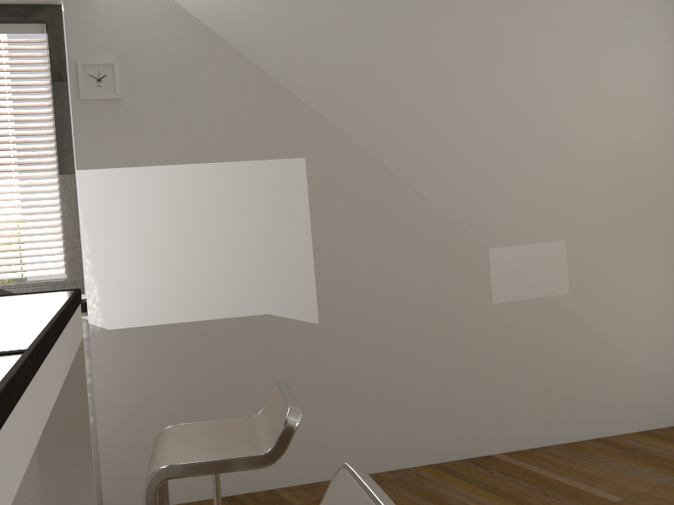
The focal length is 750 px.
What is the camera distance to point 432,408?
3.99 meters

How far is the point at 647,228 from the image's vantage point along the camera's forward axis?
14.1ft

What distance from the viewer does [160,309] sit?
11.8 ft

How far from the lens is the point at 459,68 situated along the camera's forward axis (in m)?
3.95

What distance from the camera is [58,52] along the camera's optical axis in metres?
3.67

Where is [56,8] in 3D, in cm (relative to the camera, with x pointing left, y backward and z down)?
(139, -366, -121)

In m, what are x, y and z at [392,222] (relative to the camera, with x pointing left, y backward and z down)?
(-0.29, -3.88, -0.16)

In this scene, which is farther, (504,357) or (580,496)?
(504,357)

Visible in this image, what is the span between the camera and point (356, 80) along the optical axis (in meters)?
3.80

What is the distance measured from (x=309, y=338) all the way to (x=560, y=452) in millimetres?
1513

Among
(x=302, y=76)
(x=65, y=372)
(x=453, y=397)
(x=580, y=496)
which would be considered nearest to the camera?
(x=65, y=372)

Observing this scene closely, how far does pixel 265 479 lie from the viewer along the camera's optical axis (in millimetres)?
3763

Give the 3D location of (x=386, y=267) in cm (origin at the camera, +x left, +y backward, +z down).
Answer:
(-26, -388, 8)

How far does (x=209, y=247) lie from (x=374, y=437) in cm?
131

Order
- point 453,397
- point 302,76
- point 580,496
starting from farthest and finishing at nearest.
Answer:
point 453,397 > point 302,76 > point 580,496

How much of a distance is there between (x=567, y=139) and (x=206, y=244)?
2.05 metres

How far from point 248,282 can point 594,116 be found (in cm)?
212

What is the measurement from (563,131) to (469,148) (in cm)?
57

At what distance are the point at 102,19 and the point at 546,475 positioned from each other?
307 cm

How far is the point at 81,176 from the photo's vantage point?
3470 millimetres

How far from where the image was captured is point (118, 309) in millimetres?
3539

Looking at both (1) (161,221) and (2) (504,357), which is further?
(2) (504,357)
